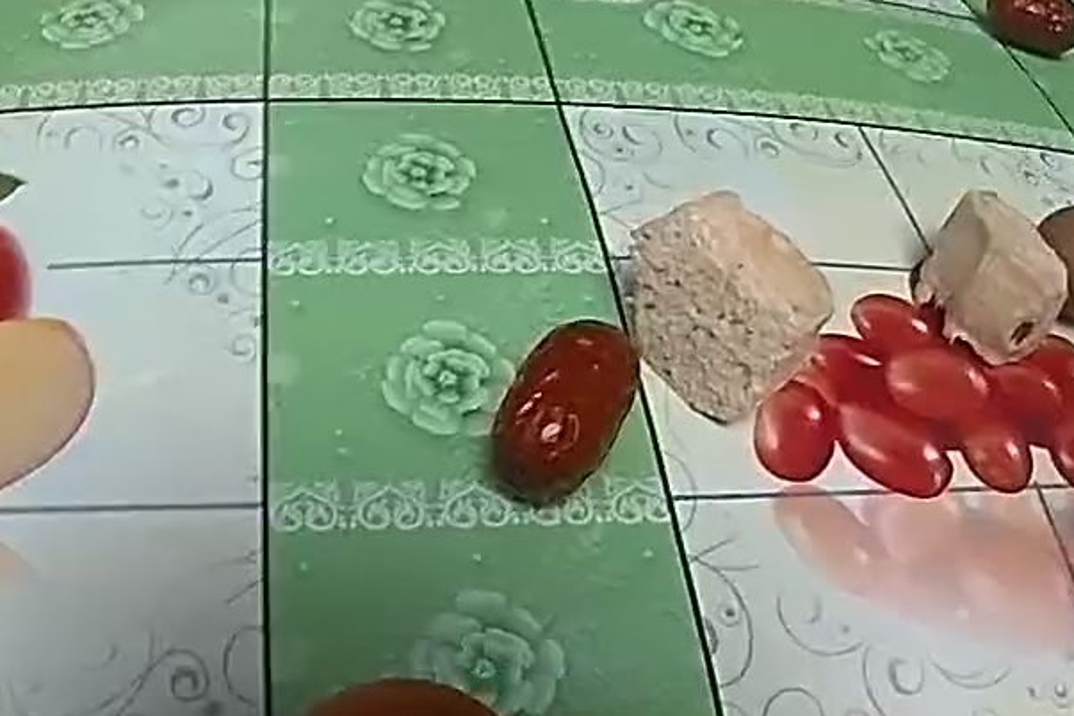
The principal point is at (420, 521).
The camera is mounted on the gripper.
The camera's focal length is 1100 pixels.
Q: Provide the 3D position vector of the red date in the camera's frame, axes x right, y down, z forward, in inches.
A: [1.0, -0.3, 5.7]
